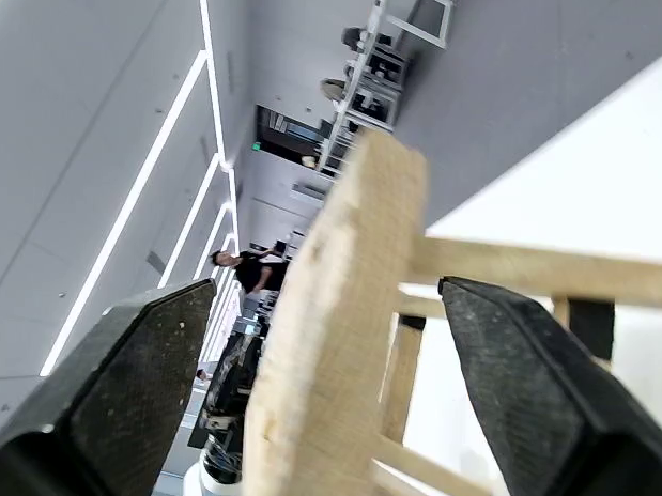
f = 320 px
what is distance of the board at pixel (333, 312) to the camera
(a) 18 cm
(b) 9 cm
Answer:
b
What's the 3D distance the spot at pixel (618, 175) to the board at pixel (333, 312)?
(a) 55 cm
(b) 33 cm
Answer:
b
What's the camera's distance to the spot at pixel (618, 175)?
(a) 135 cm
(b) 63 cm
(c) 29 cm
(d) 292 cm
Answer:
c
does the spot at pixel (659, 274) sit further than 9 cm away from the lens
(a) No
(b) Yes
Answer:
b
